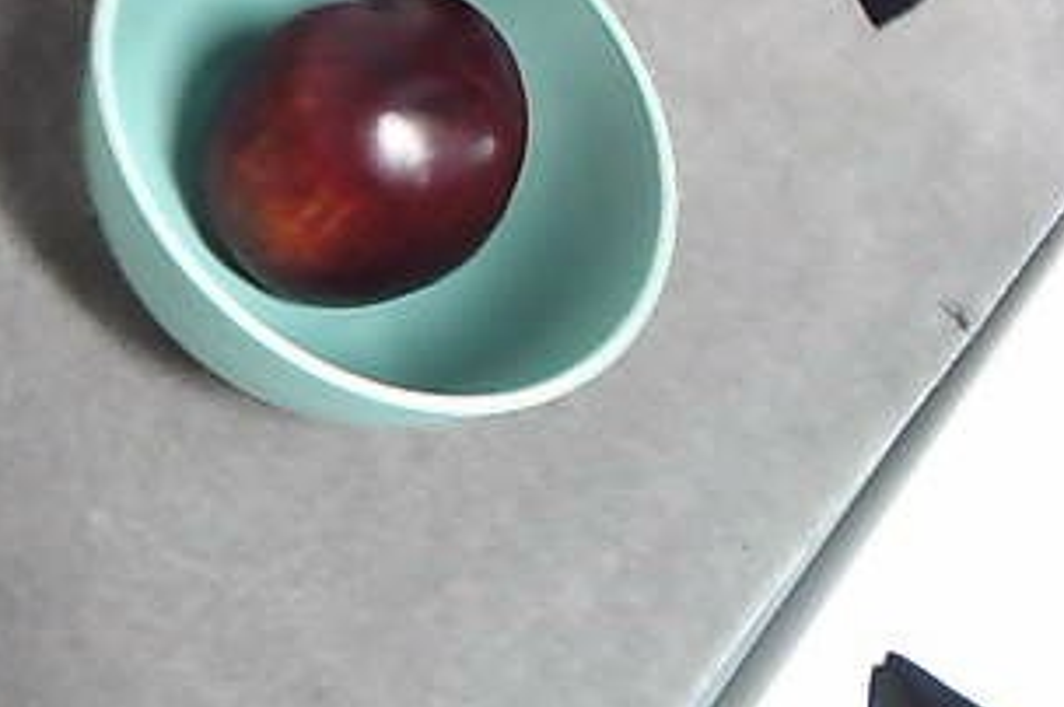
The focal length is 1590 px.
How wide does the hand have to open to take the plum located at <365, 145>, in centimetres? Digits only. 5.7
Report the depth value at the plum located at <365, 145>. I need it in centimetres. Digits only. 29.6
